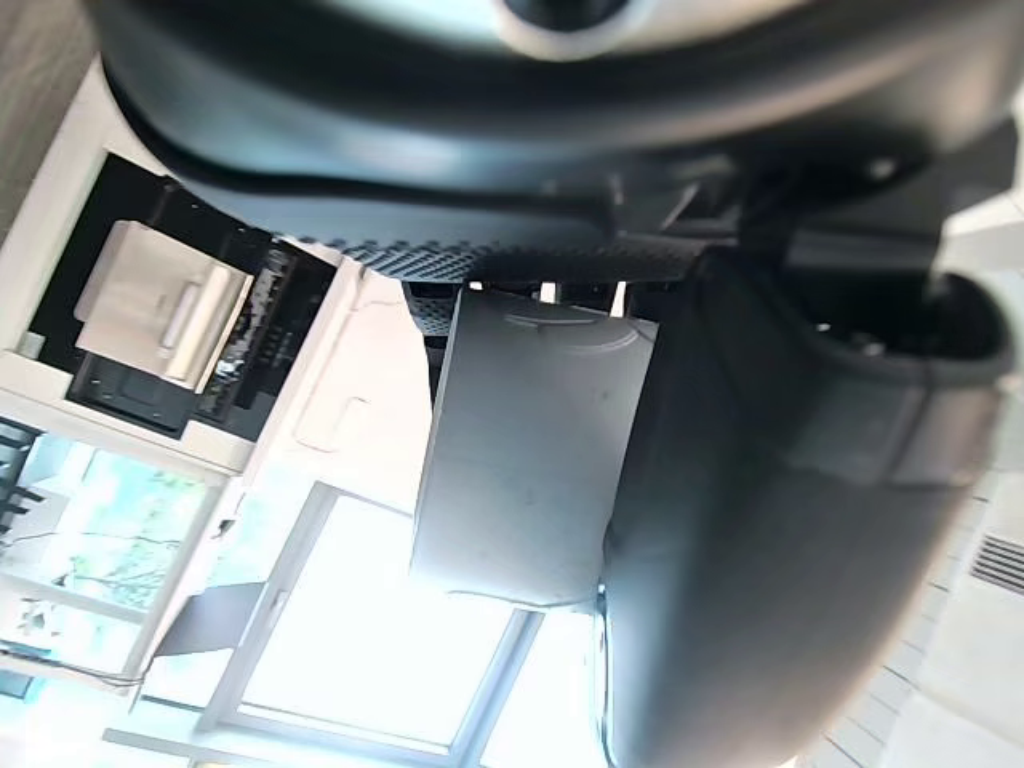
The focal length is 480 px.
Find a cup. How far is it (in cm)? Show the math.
Position in the image: (528, 458)
Opposite edges: (500, 599), (558, 306)
Size in pixels = √((558 − 500)² + (599 − 306)²) = 299 px
True size ≈ 6.0 cm
Distance from the camera = focal length × true size / size in pixels = 480 × 6.0 / 299 = 9.6 cm
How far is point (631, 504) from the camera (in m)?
0.066
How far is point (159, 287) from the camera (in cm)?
99.3
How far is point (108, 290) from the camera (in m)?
0.963
